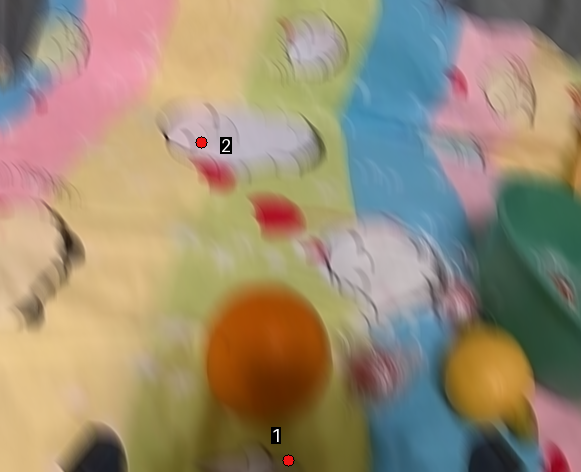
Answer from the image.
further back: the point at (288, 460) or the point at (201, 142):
the point at (201, 142)
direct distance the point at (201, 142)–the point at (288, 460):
305 millimeters
